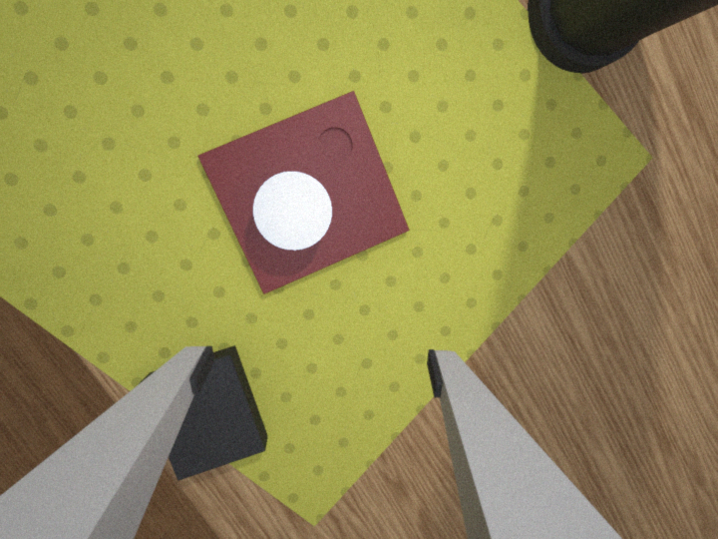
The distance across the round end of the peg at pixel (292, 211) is 52 mm.
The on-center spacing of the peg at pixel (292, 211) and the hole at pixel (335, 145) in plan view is 57 mm.
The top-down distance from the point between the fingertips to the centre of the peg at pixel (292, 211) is 45 mm.
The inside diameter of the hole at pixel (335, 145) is 26 mm.
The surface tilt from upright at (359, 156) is 90°.
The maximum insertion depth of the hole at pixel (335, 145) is 3 mm.
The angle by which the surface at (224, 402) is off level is 0°.
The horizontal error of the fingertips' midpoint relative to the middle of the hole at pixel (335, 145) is 93 mm.
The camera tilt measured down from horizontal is 80°.
